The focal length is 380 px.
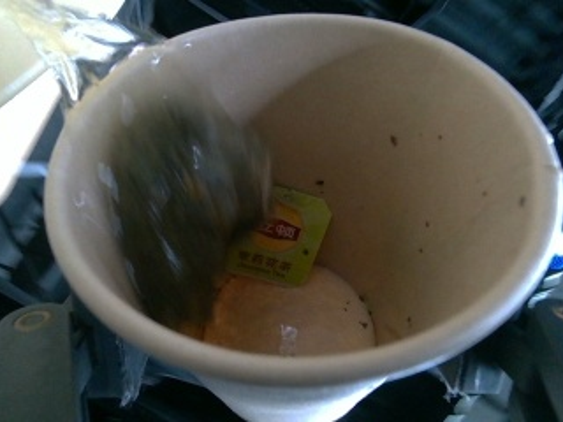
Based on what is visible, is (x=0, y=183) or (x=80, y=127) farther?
(x=0, y=183)

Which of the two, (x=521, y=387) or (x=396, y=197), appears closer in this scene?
(x=521, y=387)

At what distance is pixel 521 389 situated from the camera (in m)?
0.071

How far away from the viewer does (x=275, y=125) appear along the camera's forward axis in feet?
0.382

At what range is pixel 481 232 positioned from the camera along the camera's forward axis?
0.079m

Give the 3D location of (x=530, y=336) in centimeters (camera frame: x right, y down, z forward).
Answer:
(4.3, 2.2, 7.0)

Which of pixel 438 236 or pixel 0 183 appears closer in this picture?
pixel 438 236

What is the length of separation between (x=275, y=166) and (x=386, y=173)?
0.038m

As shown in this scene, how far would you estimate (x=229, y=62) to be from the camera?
0.094 metres

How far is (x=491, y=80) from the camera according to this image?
7.7cm

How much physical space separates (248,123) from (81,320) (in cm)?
7.0

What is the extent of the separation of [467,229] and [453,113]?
0.025 metres

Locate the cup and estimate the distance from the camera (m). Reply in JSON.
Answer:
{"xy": [365, 176], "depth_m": 0.120}

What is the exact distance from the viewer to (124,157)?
0.083m

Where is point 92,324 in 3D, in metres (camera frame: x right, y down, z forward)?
(-0.035, 0.021, 0.067)

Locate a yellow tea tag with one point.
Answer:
(278, 236)

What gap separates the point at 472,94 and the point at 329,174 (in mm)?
56

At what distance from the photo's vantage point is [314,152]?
12.5 centimetres

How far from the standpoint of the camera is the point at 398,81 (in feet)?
0.302
